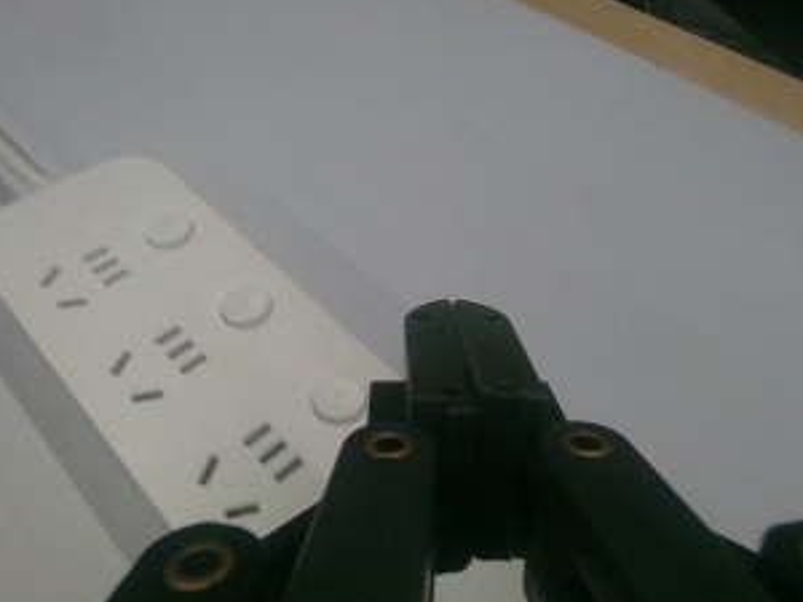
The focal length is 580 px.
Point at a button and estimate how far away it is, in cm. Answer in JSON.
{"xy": [338, 399], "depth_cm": 15.4}
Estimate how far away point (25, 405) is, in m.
0.184
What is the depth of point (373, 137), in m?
0.277
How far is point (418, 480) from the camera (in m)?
0.064
